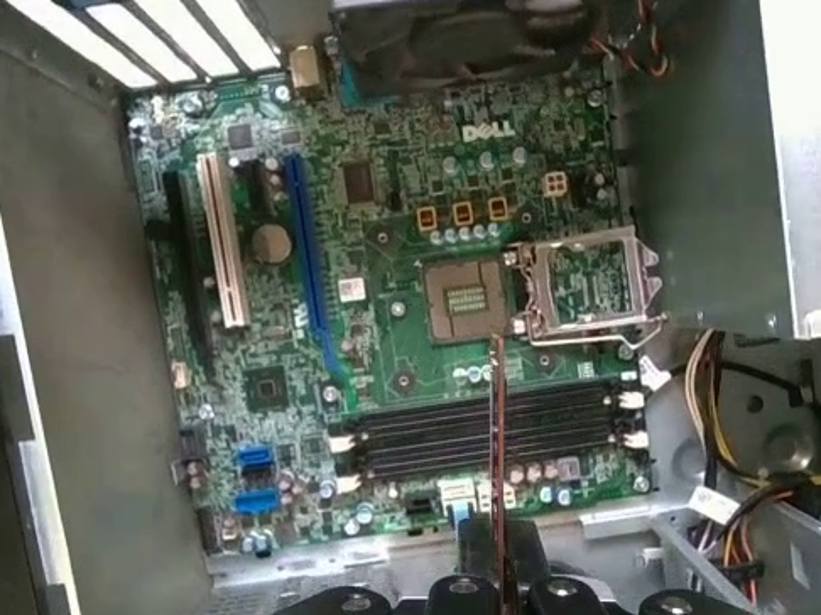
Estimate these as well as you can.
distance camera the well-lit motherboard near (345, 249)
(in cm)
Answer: 34.7 cm
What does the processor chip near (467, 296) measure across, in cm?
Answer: 4.0 cm
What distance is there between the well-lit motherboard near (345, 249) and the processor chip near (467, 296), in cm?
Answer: 6.8 cm
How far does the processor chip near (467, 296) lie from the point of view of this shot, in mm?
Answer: 349 mm
